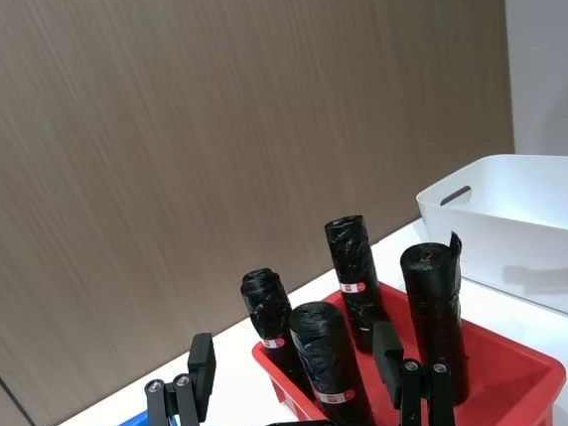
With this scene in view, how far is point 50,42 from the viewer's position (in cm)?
43.4

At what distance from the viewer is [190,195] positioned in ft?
1.784

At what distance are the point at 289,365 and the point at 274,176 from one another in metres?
0.289

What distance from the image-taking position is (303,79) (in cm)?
59.1

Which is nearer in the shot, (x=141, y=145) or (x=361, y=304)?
(x=361, y=304)

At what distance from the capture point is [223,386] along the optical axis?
50.0cm

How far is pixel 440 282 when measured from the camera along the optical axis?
32.5 centimetres

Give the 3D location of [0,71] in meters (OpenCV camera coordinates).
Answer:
(-0.310, -0.155, 0.418)

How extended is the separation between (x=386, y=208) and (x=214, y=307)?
35.4 cm

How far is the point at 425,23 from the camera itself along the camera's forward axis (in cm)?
67.6

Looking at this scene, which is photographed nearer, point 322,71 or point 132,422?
point 132,422

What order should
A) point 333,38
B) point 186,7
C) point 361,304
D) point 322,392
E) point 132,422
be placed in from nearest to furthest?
point 322,392 → point 132,422 → point 361,304 → point 186,7 → point 333,38

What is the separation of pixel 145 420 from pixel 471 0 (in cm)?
83.3

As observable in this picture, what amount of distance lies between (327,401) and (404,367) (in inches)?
7.30

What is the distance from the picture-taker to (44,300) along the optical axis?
481 mm

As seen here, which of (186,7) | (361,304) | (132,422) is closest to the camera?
(132,422)

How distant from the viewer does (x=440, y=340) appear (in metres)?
0.347

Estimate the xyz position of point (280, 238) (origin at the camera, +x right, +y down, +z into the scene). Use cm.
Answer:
(-0.6, 4.1, 62.8)

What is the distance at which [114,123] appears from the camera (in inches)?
18.97

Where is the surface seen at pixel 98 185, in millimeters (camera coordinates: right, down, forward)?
(-233, -35, 486)

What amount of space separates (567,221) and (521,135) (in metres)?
0.327

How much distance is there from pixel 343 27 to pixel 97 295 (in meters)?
0.529

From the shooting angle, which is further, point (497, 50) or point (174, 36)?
point (497, 50)
